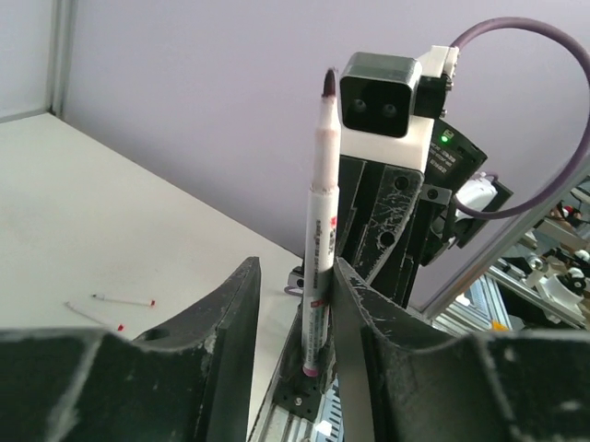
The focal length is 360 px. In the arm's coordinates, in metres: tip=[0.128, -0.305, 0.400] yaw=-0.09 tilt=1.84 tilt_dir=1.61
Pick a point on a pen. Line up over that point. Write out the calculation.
Pen: at (323, 198)
Where the gripper would land: below the image
Offset right in the image ≈ -0.007 m
Offset up in the image ≈ -0.014 m (measured in the arm's xy plane; from this camera angle, the point appears above the landing spot)
Image right, in the arm's axes = (cos(yaw), sin(yaw)) = (cos(-0.09), sin(-0.09)) = (0.996, -0.090)
Image up, in the arm's axes = (-sin(yaw), cos(yaw)) = (0.090, 0.996)
Move = offset right × image right + offset up × image up = -0.007 × (0.996, -0.090) + (-0.014) × (0.090, 0.996) = (-0.008, -0.013) m
Target = tip + move = (0.128, -0.305) + (-0.008, -0.013) = (0.120, -0.318) m
Distance to move = √((-0.008)² + (-0.013)²) = 0.015 m
Lined up already (within 0.02 m)? 0.015 < 0.02, so yes
